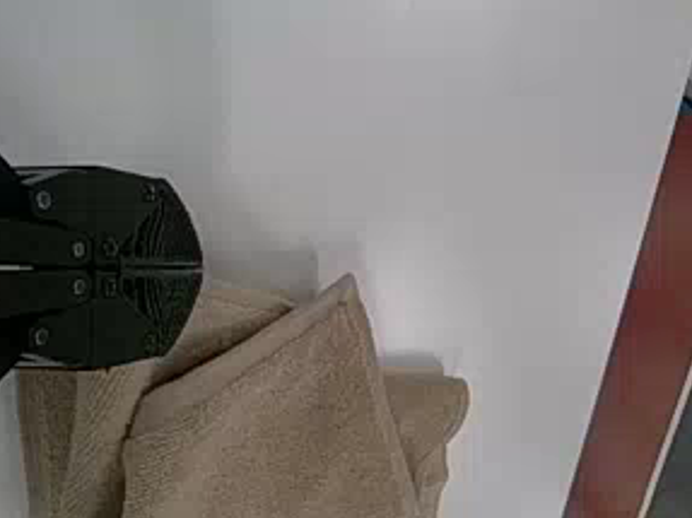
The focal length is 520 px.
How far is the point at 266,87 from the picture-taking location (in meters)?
0.25

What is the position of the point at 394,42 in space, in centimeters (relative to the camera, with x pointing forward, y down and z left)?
(27.2, -11.3, -2.6)

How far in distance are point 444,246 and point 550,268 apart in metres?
0.12

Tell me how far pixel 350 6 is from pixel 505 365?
0.29 m

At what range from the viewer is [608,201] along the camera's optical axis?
410mm

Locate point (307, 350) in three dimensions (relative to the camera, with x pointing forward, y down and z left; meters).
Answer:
(0.291, 0.051, 0.021)

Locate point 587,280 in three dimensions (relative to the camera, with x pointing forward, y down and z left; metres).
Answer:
(0.432, 0.019, -0.206)

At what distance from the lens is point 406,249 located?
32.5 cm

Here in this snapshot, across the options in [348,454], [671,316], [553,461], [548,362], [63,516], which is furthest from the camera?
[671,316]

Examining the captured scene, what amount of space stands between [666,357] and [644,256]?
748 millimetres

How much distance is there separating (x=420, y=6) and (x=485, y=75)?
62 millimetres

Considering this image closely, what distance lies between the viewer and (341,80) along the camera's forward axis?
10.46 inches

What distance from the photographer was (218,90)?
0.786ft

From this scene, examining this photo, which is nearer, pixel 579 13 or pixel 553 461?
pixel 579 13

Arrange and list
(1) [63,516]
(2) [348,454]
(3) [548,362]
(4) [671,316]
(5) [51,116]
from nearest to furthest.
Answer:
(5) [51,116] → (1) [63,516] → (2) [348,454] → (3) [548,362] → (4) [671,316]

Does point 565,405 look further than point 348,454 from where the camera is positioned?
Yes

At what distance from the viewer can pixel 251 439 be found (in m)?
0.29

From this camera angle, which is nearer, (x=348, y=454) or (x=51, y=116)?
(x=51, y=116)

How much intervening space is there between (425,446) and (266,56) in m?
0.28

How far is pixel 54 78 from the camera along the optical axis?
0.21 metres

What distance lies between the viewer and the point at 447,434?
37.9cm

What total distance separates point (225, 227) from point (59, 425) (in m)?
0.12

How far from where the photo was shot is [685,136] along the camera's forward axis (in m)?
1.89
